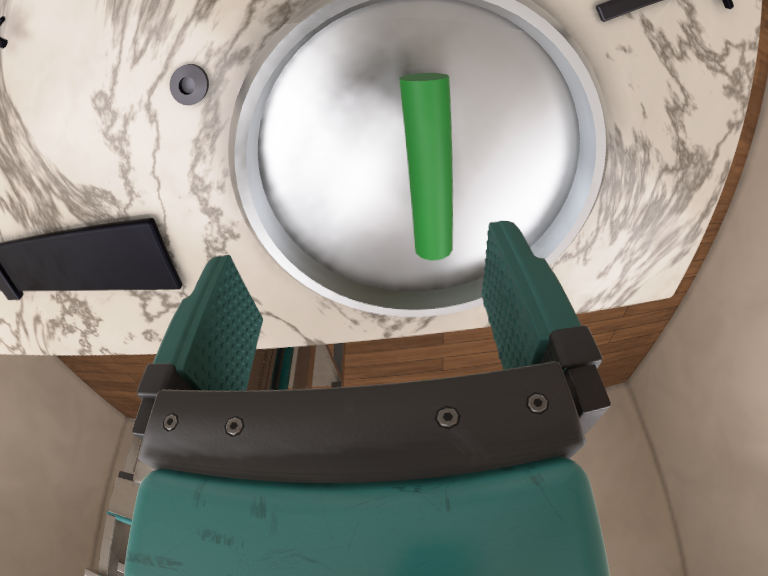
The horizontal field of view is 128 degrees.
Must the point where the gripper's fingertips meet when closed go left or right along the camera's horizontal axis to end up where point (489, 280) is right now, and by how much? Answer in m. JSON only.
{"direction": "right", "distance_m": 0.048}

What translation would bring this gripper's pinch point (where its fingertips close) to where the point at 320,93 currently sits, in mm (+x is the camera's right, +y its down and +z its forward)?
(-40, -144, 101)

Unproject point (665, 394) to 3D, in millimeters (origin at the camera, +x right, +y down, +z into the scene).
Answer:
(1976, 747, 1767)

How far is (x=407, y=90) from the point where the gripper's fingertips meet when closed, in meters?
0.129

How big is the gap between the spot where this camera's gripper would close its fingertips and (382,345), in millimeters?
1625

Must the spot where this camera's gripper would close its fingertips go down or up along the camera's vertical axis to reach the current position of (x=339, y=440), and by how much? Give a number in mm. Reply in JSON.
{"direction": "down", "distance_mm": 33}

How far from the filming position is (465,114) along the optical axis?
0.809 feet

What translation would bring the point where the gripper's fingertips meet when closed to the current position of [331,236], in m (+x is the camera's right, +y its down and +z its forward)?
(-0.042, -0.045, 0.197)

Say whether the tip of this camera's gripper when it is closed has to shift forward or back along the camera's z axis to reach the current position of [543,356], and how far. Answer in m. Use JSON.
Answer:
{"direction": "back", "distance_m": 0.049}

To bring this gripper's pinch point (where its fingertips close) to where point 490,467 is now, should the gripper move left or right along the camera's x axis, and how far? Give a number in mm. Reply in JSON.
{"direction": "right", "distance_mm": 27}

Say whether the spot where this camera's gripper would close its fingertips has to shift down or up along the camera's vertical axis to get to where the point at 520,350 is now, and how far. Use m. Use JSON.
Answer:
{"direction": "down", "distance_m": 0.023}

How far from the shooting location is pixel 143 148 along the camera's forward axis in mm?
248

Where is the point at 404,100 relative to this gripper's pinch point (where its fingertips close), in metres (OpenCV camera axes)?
(0.021, -0.112, 0.062)

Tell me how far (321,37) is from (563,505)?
278 millimetres

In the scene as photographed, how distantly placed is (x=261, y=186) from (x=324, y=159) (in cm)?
6.1

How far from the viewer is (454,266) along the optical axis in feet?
1.181

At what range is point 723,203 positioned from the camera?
110.5 centimetres

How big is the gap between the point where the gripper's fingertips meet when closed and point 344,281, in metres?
0.231

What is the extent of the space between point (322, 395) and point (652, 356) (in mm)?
2765

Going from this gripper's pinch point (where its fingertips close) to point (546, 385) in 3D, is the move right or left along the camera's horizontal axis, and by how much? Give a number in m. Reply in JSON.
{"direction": "right", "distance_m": 0.041}
